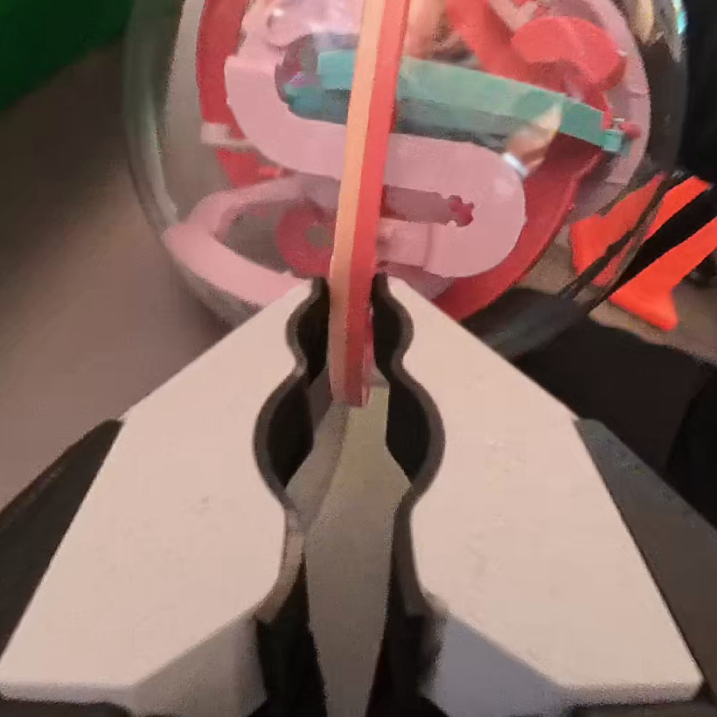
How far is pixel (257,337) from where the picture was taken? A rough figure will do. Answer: 11 cm.
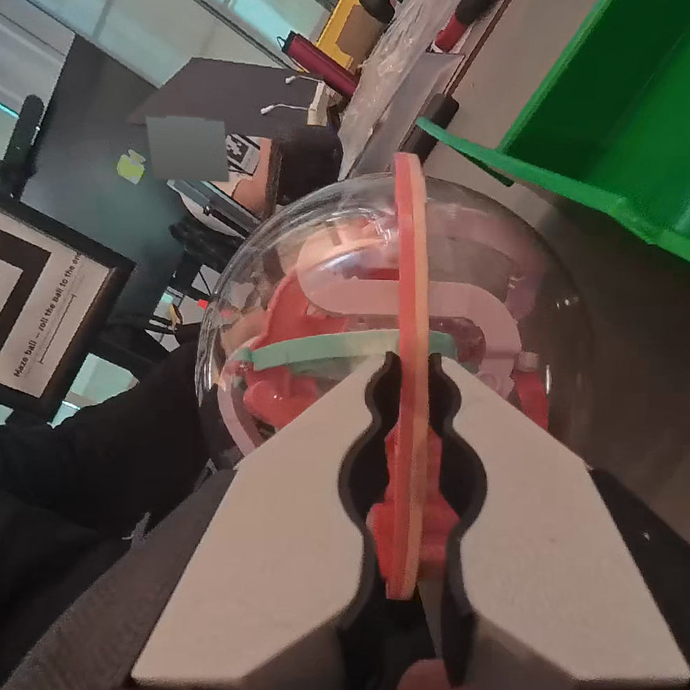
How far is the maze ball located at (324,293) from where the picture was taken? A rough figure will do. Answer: 16 cm.
